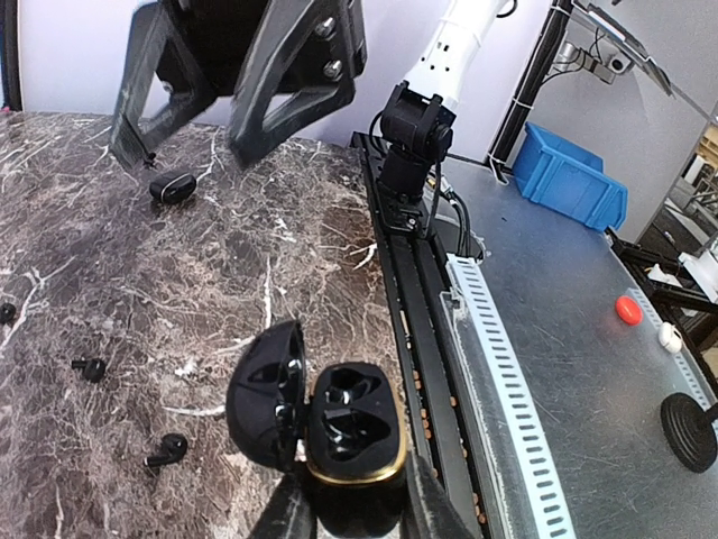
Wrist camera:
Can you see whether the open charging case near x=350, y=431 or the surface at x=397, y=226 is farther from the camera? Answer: the surface at x=397, y=226
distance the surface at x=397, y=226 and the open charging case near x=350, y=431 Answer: about 39.5cm
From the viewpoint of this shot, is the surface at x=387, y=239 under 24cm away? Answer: no
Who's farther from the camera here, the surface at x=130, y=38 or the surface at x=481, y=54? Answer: the surface at x=481, y=54
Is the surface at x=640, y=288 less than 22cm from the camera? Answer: no
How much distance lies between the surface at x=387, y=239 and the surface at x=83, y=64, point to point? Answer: about 65.2cm
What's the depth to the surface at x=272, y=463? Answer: about 7.4cm
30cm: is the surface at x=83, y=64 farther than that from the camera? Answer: yes
